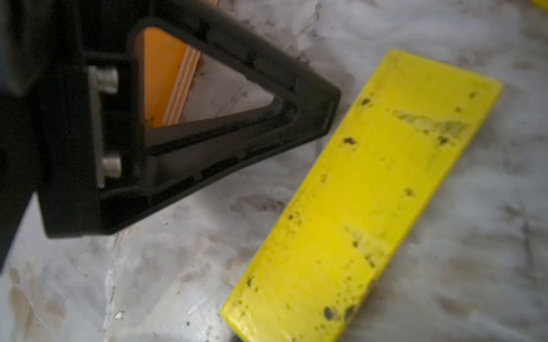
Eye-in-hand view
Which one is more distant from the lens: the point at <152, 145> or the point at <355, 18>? The point at <355, 18>.
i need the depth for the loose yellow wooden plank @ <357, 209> 84 mm.
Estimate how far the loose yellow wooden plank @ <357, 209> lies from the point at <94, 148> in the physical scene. 67 mm.
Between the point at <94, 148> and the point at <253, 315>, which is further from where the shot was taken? The point at <253, 315>.
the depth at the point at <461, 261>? 87 mm.
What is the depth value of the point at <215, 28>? 70 mm.
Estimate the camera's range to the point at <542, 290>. 81 mm.
